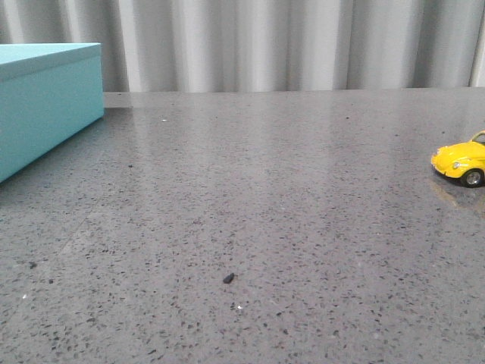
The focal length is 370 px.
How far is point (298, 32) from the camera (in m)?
0.754
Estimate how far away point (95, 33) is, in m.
0.714
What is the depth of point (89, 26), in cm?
69.7
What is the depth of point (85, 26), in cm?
69.1
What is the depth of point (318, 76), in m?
0.716
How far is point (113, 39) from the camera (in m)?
0.784
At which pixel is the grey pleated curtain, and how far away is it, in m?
(148, 45), 0.715 m
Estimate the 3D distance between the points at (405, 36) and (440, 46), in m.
0.092
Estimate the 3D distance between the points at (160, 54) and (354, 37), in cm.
39.5
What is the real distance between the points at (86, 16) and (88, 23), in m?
0.013
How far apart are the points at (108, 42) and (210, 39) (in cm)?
23.0
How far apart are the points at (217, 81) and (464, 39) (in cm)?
46.6
